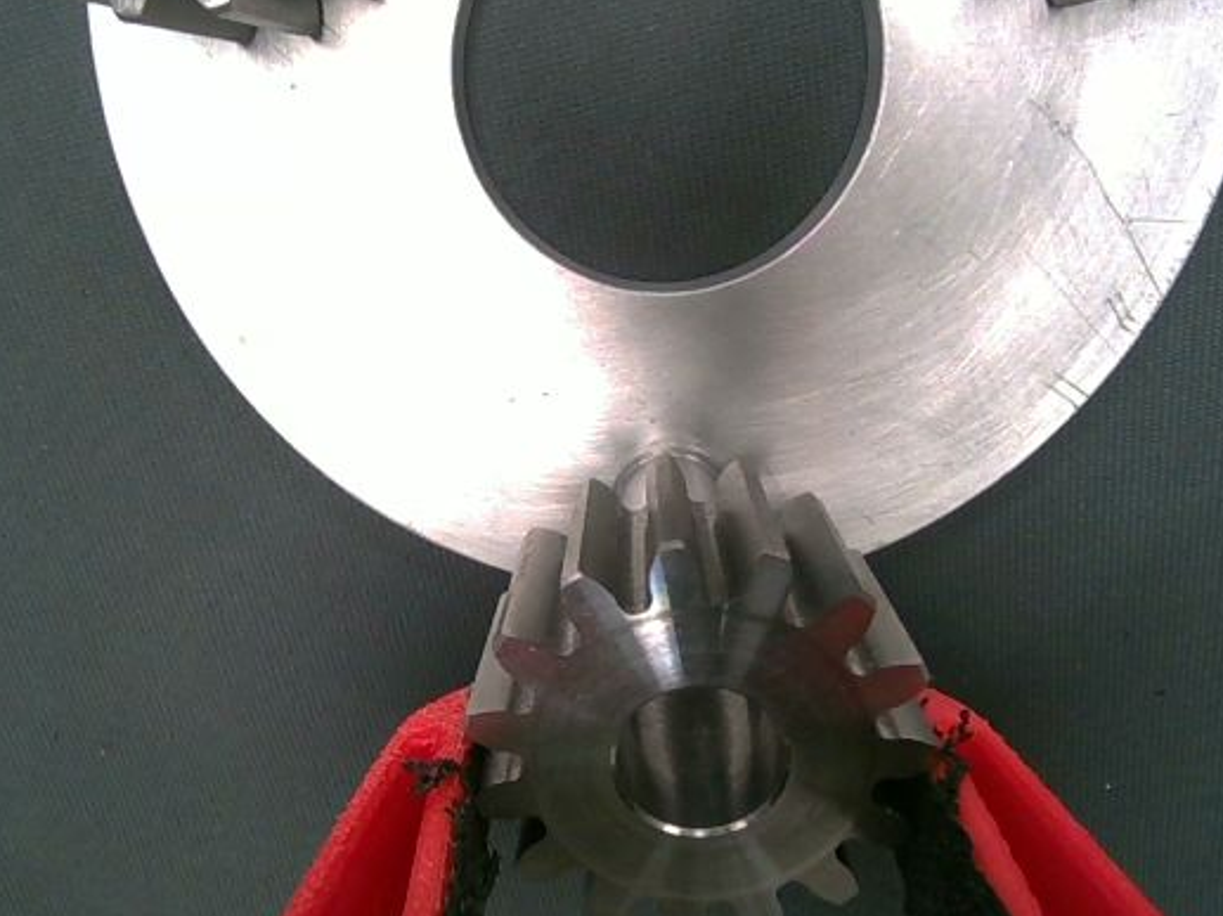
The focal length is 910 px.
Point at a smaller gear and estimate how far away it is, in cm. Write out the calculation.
Pixel: (699, 682)
Endpoints: (498, 614), (873, 783)
Apparent span = √((873 - 498)² + (783 - 614)²) = 411 px
Physical span ≈ 3.6 cm
Depth = focal length × physical span / apparent span = 910 × 3.6 / 411 = 8.0 cm
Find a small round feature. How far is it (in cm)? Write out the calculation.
Pixel: (703, 758)
Endpoints: (616, 760), (788, 760)
Apparent span = 788 - 616 = 172 px
Physical span ≈ 1.5 cm
Depth = focal length × physical span / apparent span = 910 × 1.5 / 172 = 7.9 cm
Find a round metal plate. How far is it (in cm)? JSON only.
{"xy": [1018, 214], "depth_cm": 11.0}
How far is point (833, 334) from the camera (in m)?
0.12
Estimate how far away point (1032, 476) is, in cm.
13.0
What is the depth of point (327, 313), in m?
0.12
